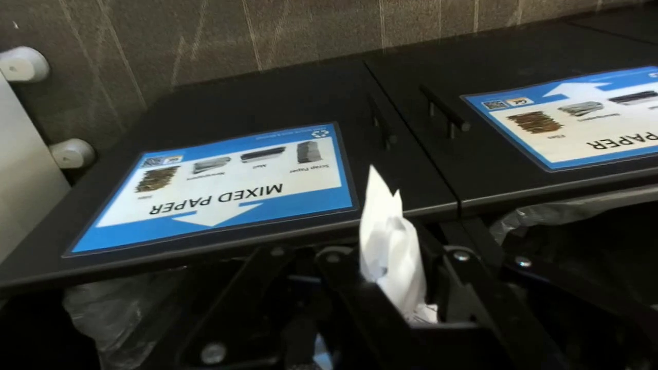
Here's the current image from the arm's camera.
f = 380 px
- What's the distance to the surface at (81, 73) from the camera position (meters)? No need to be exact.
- Looks like 0.89m.
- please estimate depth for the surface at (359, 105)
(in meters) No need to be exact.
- 0.59m, roughly.
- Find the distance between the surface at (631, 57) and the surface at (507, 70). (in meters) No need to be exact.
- I'd say 0.19m.
